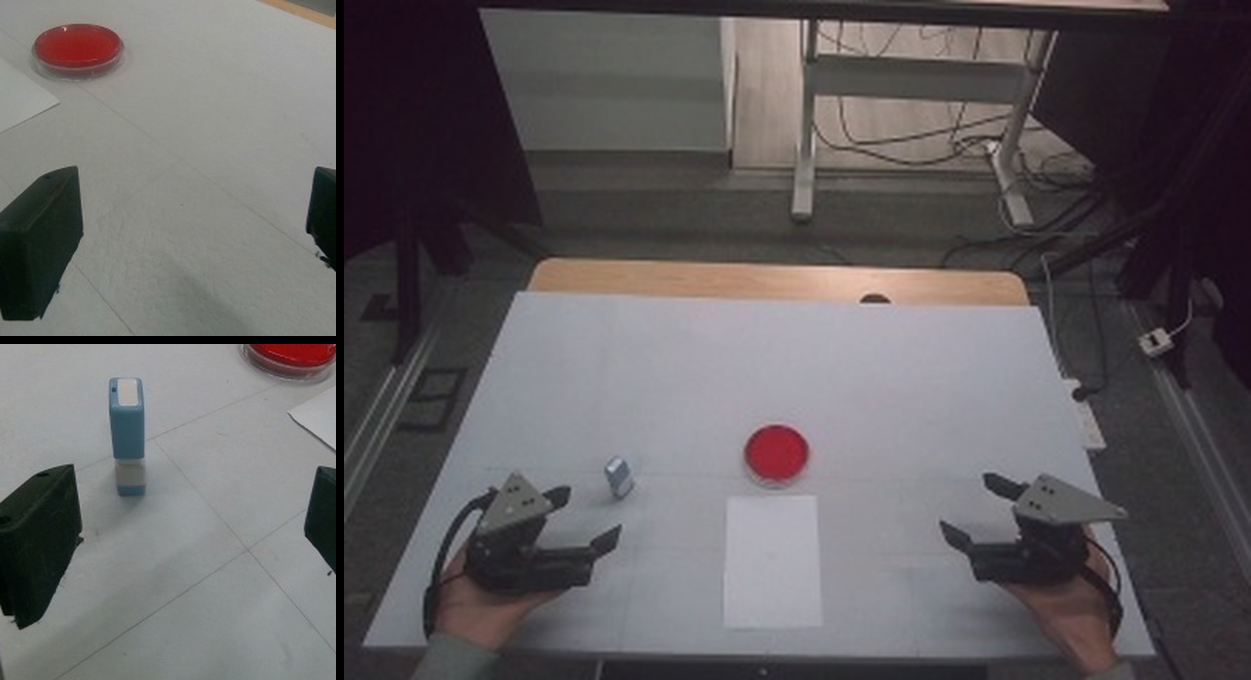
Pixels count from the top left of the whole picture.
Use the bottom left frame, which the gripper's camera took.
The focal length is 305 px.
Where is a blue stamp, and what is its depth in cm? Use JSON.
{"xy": [126, 435], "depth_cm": 13.0}
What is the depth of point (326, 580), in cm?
15.1
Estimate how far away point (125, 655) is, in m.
0.125
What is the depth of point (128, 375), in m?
0.221
